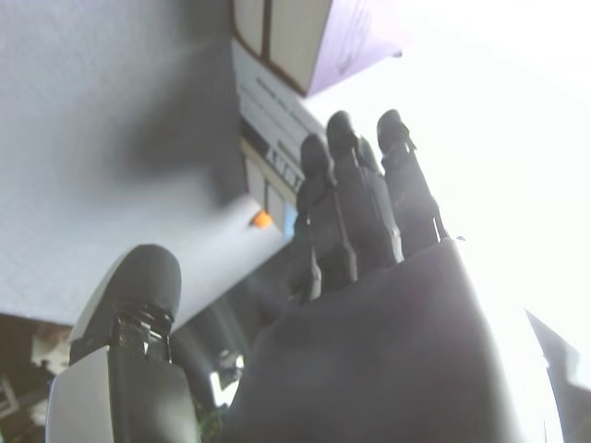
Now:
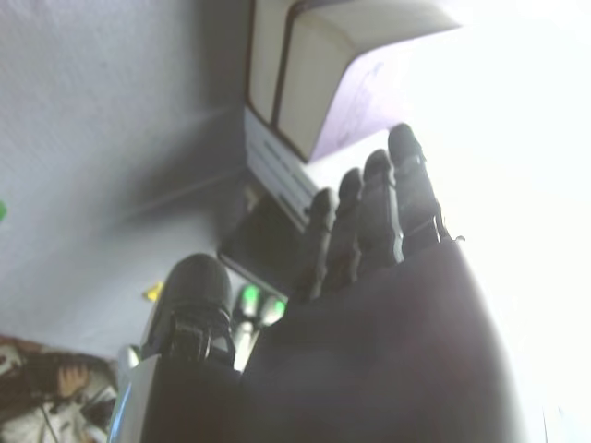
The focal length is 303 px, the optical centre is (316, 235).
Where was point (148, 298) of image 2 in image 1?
hidden
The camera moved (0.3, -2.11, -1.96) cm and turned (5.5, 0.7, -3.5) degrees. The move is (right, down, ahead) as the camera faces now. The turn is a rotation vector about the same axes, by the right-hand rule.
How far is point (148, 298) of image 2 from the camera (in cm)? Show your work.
Same point in image 1: hidden, so can't triangulate
Estimated depth: about 44.2 cm
